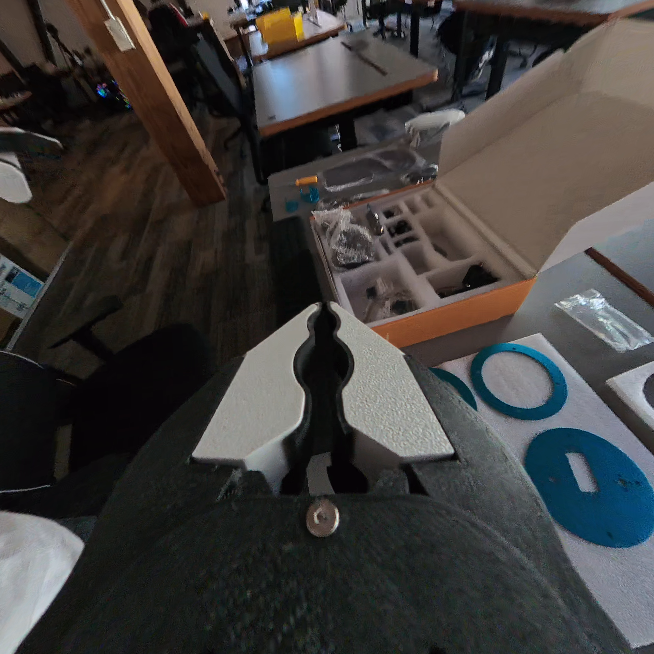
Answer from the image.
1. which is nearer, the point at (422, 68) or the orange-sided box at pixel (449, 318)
The orange-sided box at pixel (449, 318)
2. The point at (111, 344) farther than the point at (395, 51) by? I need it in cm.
Approximately 35.7 centimeters
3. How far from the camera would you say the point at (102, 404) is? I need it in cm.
Approximately 85.5 centimeters
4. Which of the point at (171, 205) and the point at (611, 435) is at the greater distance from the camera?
The point at (171, 205)
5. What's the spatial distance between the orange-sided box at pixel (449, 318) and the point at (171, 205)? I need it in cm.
Approximately 300.9 centimeters
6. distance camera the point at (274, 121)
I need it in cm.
Approximately 112.2 centimeters
